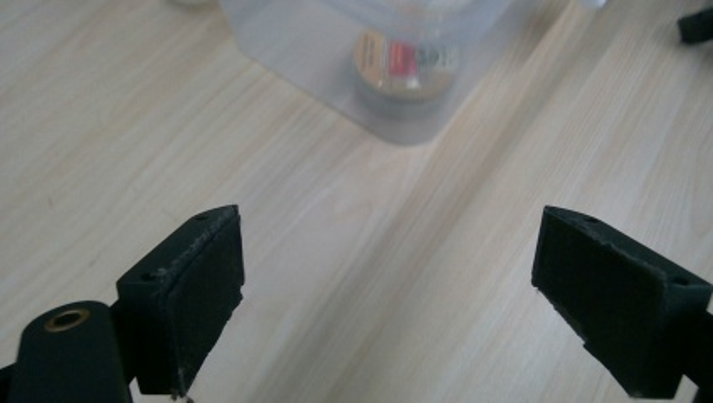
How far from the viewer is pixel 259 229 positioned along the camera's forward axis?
0.714 feet

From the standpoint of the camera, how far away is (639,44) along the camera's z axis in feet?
0.89

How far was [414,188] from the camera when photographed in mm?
227

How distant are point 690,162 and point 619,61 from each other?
87mm

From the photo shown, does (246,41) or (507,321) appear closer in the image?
(507,321)

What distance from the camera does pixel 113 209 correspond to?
0.22 meters

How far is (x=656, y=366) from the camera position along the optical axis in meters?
0.07

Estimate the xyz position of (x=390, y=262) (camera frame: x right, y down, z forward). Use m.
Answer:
(0.020, 0.035, 0.209)

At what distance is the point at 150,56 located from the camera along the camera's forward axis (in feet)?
0.89

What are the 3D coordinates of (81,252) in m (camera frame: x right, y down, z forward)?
(-0.162, 0.030, 0.214)

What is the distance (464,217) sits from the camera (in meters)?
0.22

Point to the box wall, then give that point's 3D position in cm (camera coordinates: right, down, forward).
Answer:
[298,47], at (-3.6, -9.6, 22.6)

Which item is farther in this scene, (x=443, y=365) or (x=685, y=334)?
(x=443, y=365)

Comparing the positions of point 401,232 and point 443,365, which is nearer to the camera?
point 443,365

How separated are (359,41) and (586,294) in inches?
6.47

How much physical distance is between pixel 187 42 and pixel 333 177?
0.16 meters

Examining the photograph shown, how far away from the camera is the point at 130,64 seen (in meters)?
0.27

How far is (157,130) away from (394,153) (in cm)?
16.1
